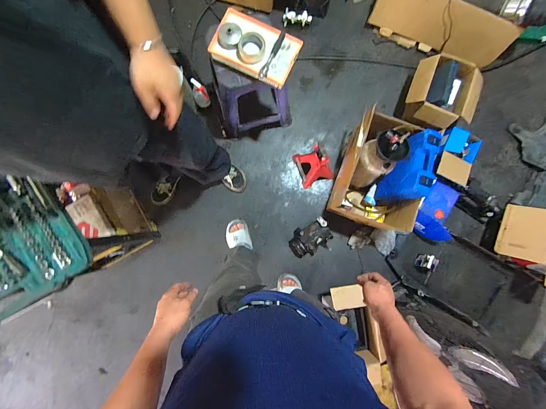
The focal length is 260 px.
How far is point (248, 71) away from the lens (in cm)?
99.7

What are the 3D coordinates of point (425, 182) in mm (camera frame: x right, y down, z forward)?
(661, -96, 1145)

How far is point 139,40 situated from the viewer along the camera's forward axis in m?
0.466

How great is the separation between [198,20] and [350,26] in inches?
36.44

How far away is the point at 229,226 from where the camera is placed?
147.4 centimetres

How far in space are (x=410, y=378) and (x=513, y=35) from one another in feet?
6.165

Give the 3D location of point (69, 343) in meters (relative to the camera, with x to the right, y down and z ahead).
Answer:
(-1.129, 0.776, 1.467)

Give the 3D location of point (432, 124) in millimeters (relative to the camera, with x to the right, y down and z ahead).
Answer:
(813, -407, 1343)

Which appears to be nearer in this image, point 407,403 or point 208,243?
point 407,403

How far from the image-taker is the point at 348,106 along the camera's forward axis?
157.5cm

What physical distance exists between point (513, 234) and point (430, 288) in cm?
49.5

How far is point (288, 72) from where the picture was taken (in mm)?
1016

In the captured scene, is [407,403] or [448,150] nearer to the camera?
[407,403]

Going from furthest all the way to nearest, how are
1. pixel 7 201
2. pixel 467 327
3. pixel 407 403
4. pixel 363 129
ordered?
pixel 467 327 > pixel 363 129 > pixel 7 201 > pixel 407 403

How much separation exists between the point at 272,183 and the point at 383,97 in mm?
833

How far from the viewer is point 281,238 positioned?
1.512 m

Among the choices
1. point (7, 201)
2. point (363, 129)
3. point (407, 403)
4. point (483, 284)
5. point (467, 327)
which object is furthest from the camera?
point (483, 284)

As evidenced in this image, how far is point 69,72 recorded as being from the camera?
44.0 cm

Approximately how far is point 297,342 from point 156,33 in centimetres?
59.5

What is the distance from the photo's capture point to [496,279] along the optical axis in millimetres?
1578

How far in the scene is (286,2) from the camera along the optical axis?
5.049 feet

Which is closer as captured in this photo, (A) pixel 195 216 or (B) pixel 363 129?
(B) pixel 363 129

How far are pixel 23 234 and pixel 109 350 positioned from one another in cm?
112.1
